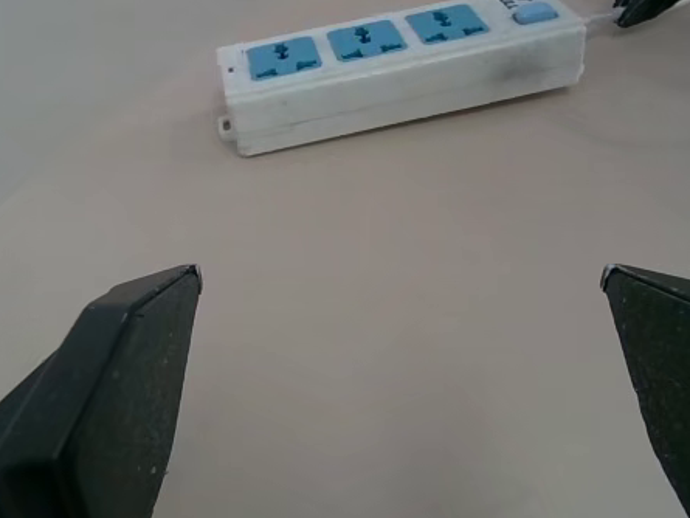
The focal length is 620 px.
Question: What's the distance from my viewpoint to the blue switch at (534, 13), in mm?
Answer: 303 mm

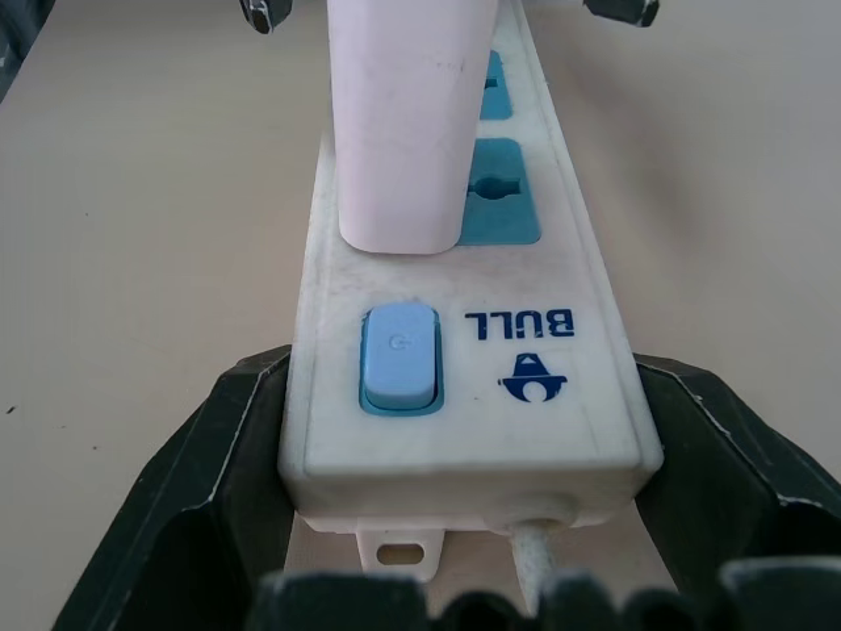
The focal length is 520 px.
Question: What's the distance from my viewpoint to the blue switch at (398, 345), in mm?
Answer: 82 mm

